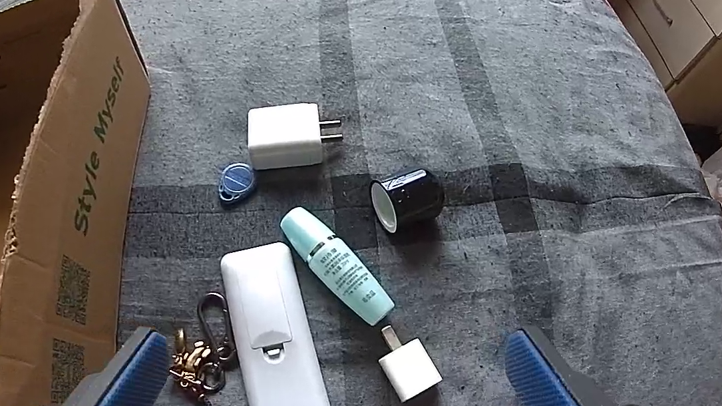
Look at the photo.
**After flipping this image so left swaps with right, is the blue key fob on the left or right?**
Right.

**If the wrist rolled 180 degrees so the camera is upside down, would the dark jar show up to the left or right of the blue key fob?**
Left.

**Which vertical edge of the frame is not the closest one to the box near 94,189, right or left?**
Right.

